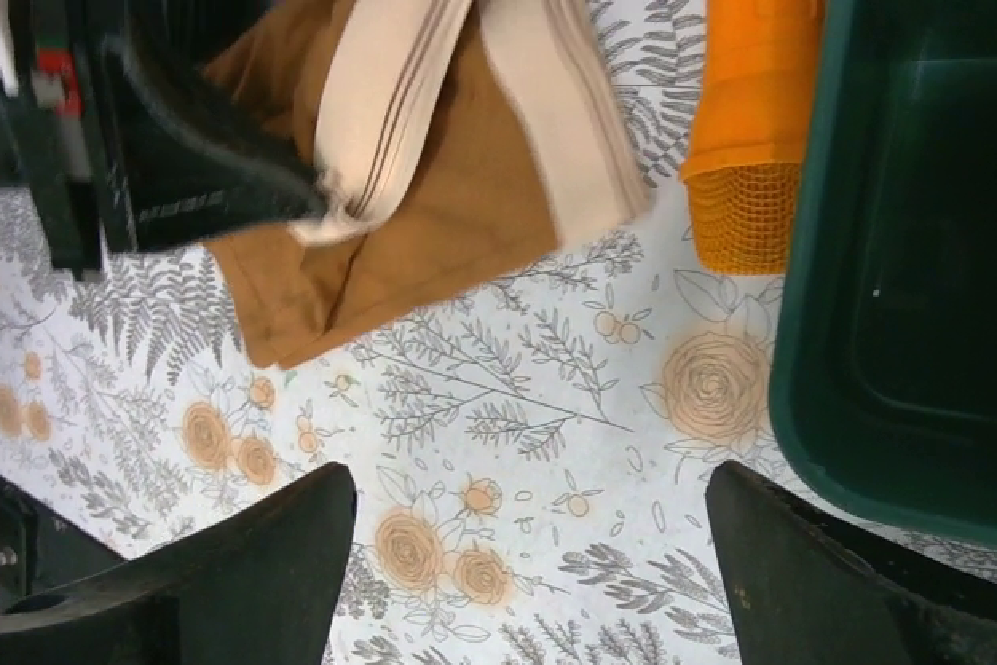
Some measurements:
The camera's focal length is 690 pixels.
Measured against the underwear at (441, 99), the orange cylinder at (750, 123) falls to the right in the image.
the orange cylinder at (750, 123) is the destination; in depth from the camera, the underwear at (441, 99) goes closer
